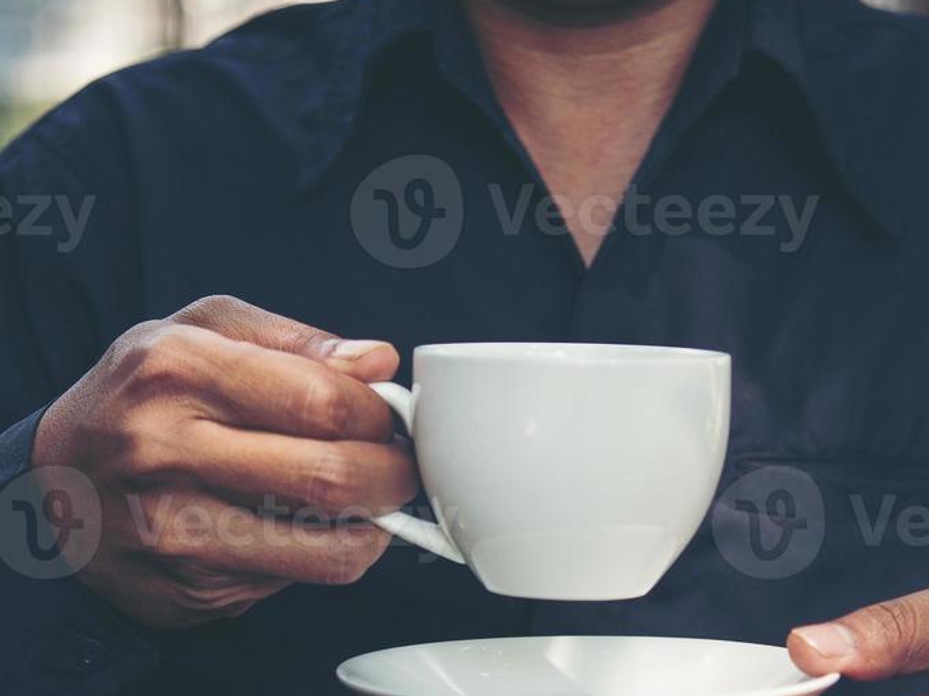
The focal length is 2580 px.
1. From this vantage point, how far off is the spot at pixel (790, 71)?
97.3 centimeters
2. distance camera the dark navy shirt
96.0 centimeters
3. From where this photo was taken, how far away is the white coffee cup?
74.2 centimeters
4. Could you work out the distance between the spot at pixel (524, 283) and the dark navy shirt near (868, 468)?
14.5 centimeters
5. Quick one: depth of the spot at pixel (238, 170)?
97.9 centimeters
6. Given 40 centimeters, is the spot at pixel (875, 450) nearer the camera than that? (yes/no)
No
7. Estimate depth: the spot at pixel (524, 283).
95.3 centimeters
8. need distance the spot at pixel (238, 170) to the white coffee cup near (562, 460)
29.0 centimeters
